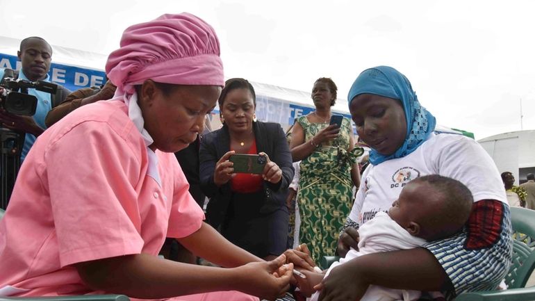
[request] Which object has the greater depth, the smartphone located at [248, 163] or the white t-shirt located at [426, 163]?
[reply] smartphone
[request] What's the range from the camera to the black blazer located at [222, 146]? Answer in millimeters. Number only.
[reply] 2615
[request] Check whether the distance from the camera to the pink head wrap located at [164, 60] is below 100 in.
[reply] yes
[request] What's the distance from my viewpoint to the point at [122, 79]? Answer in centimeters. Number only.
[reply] 154.7
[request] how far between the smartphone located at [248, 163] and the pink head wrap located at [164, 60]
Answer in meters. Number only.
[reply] 0.938
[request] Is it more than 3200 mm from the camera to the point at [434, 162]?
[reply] no
